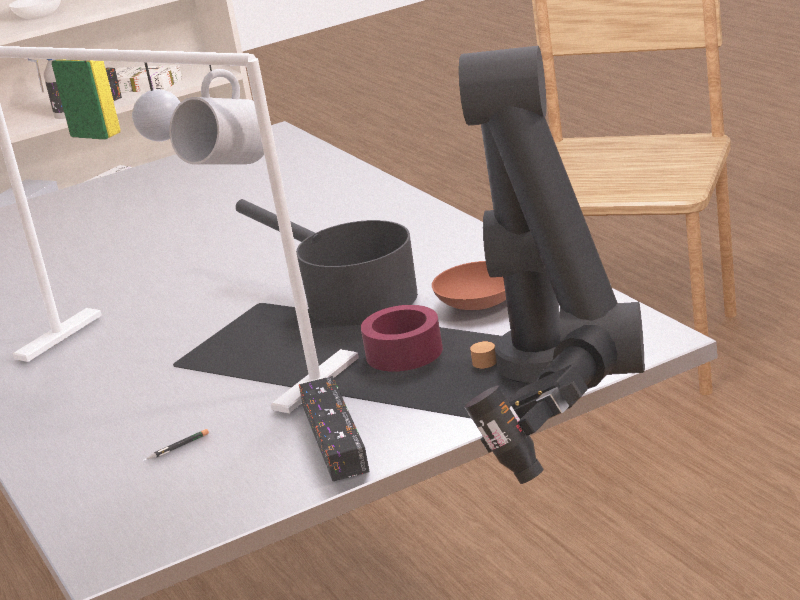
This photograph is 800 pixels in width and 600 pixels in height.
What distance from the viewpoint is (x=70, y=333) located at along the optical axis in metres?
2.314

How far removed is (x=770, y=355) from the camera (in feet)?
11.287

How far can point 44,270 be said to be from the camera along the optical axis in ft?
7.433

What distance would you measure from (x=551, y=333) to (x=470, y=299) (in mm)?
216

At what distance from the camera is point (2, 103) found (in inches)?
147.23

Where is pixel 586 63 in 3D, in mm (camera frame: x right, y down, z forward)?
(704, -893, 5718)

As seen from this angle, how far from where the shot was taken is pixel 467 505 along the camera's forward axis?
306.7 centimetres

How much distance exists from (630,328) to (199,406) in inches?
24.08

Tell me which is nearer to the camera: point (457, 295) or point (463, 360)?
point (463, 360)

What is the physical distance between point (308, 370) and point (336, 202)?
69.6 cm

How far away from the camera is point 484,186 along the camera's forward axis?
4.700 meters

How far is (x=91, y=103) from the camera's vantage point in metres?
2.047

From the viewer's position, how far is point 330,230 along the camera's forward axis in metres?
2.298

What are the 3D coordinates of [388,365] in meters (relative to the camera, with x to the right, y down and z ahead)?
(-0.015, 0.088, 2.040)

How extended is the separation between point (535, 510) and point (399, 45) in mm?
3679

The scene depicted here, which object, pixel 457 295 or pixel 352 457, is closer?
pixel 352 457

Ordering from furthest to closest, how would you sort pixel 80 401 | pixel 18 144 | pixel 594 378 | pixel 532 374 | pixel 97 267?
pixel 18 144, pixel 97 267, pixel 80 401, pixel 532 374, pixel 594 378

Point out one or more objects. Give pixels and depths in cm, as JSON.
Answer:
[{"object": "cylinder", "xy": [483, 355], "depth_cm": 200.2}, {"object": "pot", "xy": [354, 283], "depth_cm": 216.3}]
